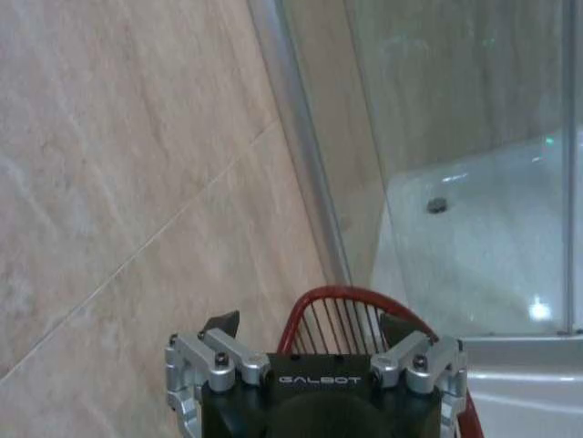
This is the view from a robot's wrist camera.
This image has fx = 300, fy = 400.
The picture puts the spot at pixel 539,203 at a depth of 39.6 centimetres.
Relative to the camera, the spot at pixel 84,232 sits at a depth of 19.8 centimetres.
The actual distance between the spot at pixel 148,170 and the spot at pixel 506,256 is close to 47.8 centimetres.
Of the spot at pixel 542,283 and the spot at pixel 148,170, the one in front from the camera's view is the spot at pixel 148,170.
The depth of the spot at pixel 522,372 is 48.7 centimetres.
